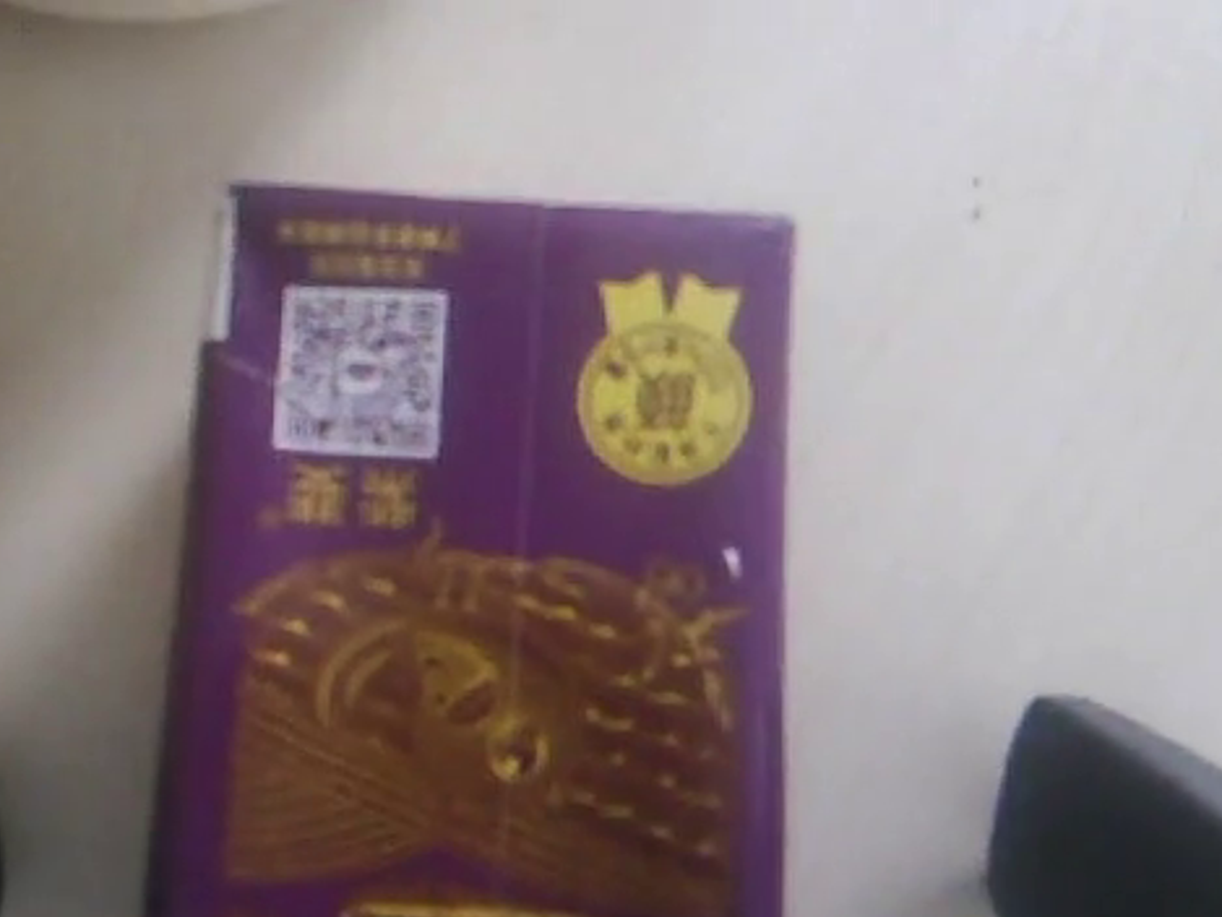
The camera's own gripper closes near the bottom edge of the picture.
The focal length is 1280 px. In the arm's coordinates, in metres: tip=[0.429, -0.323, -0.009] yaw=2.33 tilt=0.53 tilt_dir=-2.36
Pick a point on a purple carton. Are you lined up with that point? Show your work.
Purple carton: pixel (488, 702)
Going straight down, the gripper lands at: (513, 906)
Gap right in the picture ≈ -0.002 m
Gap up in the picture ≈ 0.017 m
Picture right, in the arm's axes = (cos(yaw), sin(yaw)) = (cos(2.33), sin(2.33)) = (-0.688, 0.725)
Picture up, in the arm's axes = (-sin(yaw), cos(yaw)) = (-0.725, -0.688)
Move = gap right × picture right + gap up × picture up = -0.002 × (-0.688, 0.725) + 0.017 × (-0.725, -0.688) = (-0.011, -0.013) m
Goal = tip + move = (0.429, -0.323) + (-0.011, -0.013) = (0.418, -0.336) m
Length of the move = √((-0.011)² + (-0.013)²) = 0.017 m
Lined up (within 0.02 m)? 0.017 < 0.02, so yes
